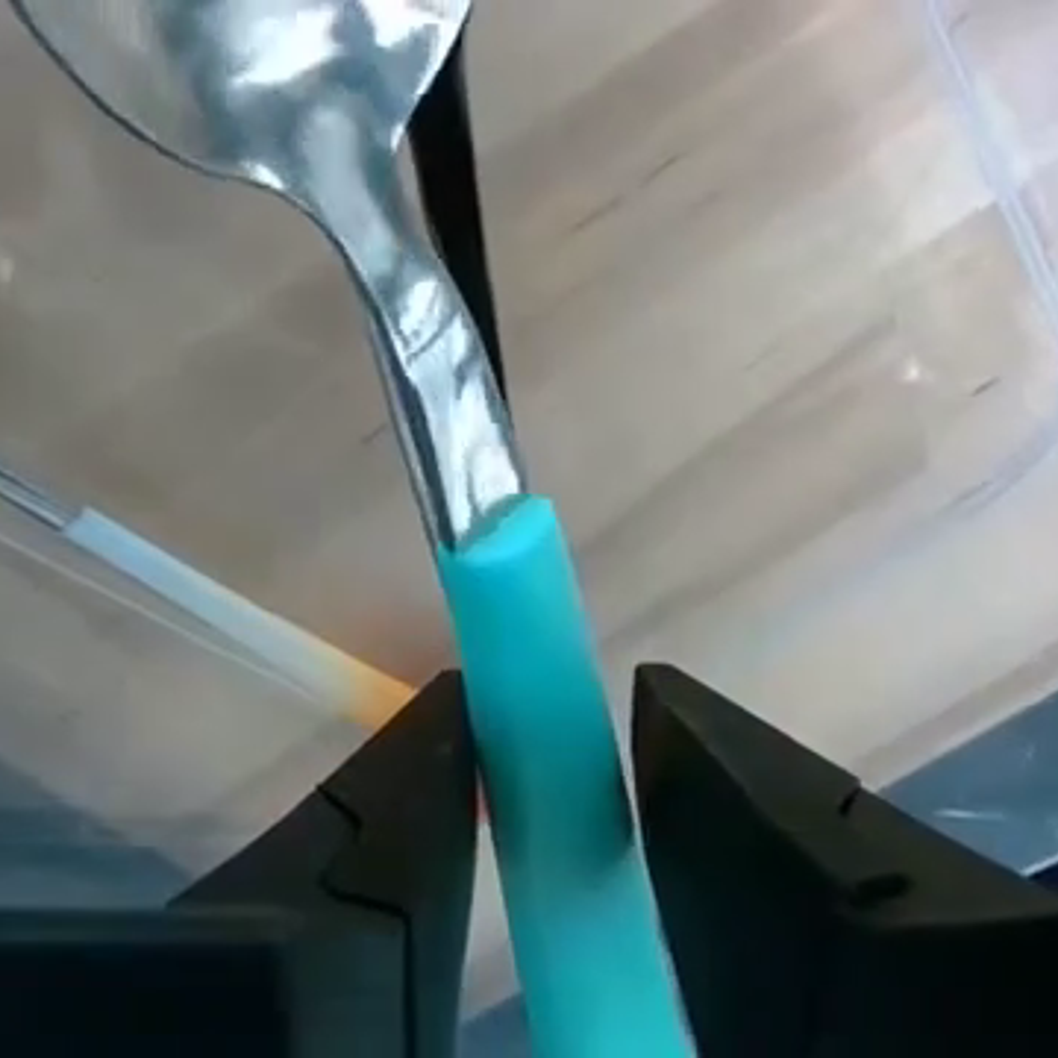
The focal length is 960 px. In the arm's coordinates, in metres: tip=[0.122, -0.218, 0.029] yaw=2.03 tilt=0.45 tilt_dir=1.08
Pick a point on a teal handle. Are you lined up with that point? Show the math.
Teal handle: pixel (574, 886)
Going straight down, the gripper lands at: (557, 703)
Gap right in the image ≈ -0.004 m
Gap up in the image ≈ -0.008 m
Image right, in the arm's axes = (cos(yaw), sin(yaw)) = (cos(2.03), sin(2.03)) = (-0.443, 0.896)
Image up, in the arm's axes = (-sin(yaw), cos(yaw)) = (-0.896, -0.443)
Move = gap right * image right + gap up * image up = -0.004 * (-0.443, 0.896) + (-0.008) * (-0.896, -0.443) = (0.009, 0.000) m
Target = tip + move = (0.122, -0.218) + (0.009, 0.000) = (0.131, -0.218) m
Length of the move = sqrt(0.009^2 + 0.000^2) = 0.009 m
Lined up (within 0.02 m)? 0.009 < 0.02, so yes
